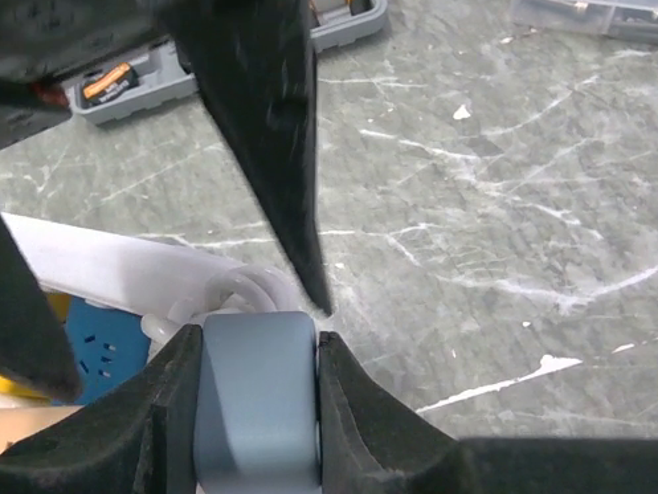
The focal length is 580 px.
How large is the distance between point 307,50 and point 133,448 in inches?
2.73

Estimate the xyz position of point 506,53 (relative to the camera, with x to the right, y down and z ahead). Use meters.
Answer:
(0.123, -0.135, 0.419)

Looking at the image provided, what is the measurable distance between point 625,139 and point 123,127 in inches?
14.02

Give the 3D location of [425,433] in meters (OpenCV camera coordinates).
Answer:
(0.014, 0.027, 0.083)

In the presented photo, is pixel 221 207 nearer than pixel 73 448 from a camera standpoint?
No

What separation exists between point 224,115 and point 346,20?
34.6 centimetres

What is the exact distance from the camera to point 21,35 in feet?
0.317

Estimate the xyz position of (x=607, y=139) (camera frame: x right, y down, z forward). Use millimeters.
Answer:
(175, -67, 379)

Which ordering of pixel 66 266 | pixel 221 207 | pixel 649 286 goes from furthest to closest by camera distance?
1. pixel 221 207
2. pixel 649 286
3. pixel 66 266

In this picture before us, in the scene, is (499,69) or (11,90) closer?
(11,90)

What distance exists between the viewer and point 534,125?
392mm

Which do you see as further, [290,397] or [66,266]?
[66,266]

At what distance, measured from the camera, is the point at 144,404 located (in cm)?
9.1

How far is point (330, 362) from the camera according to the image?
0.393ft

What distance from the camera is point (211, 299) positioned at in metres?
0.209

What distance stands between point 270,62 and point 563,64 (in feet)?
1.195

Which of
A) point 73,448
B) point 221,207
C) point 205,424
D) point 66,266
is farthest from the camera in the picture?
point 221,207

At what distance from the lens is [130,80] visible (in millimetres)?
442

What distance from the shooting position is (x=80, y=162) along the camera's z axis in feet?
1.446

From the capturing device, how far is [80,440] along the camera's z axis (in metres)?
0.074

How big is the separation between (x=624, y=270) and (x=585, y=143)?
0.088 meters

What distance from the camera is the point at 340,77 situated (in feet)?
1.422

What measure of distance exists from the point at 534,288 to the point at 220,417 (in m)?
0.267
